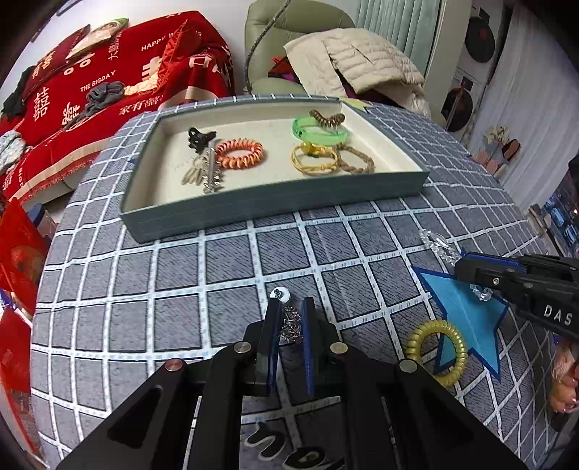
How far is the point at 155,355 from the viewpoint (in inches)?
4.23

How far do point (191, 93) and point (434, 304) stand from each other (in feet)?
3.114

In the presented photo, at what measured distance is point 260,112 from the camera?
0.943 ft

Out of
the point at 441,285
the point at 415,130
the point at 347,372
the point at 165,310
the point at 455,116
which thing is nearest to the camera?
the point at 347,372

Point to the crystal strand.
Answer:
(438,244)

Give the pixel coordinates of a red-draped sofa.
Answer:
[108, 83]

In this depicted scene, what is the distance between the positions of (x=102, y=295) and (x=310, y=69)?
32.39 inches

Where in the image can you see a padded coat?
(362, 58)

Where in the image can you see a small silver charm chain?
[291, 324]

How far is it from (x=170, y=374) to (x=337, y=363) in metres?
0.060

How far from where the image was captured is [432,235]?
18.8cm

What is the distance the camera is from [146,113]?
33.3cm

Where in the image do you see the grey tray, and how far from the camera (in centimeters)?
[275, 203], 17.0 centimeters

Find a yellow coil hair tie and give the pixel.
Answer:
(412, 344)

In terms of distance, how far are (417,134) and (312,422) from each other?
0.484 m

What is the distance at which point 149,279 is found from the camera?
137mm

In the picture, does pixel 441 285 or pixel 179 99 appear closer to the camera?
pixel 441 285

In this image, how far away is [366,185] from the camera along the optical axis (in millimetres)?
184

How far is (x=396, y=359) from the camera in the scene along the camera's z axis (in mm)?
120

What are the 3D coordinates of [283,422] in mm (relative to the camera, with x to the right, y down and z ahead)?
(-5, 97, 95)

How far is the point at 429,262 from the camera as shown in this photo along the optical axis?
0.552 feet

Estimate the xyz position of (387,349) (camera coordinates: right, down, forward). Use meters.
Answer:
(0.061, 0.066, 0.124)
